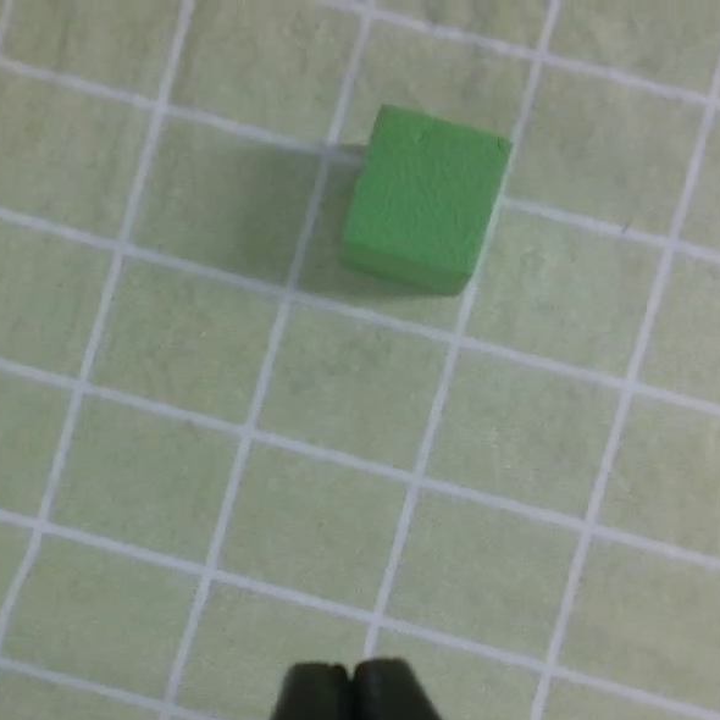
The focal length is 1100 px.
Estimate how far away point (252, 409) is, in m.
0.310
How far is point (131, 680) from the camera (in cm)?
30.9
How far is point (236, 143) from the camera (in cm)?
31.3
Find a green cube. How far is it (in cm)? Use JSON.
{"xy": [425, 197], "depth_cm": 27.5}
